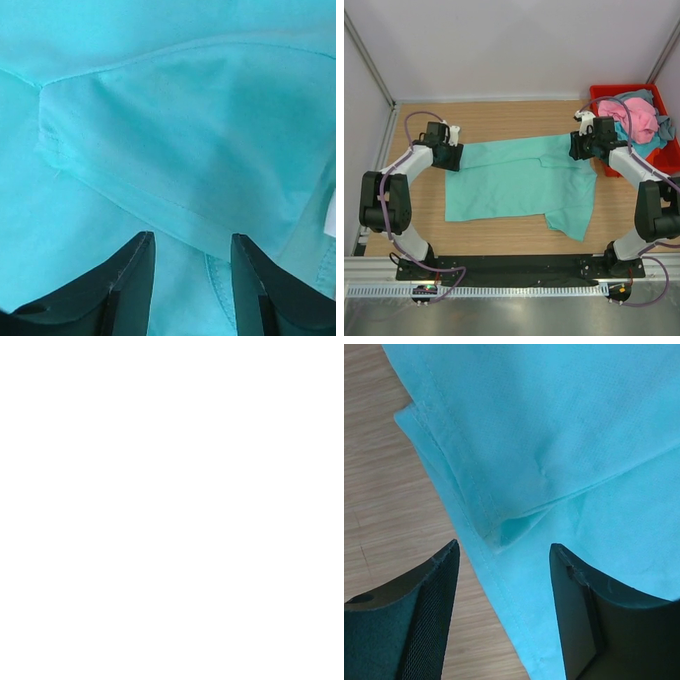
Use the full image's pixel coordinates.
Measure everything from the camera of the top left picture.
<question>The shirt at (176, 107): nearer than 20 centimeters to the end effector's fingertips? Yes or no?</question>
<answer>yes</answer>
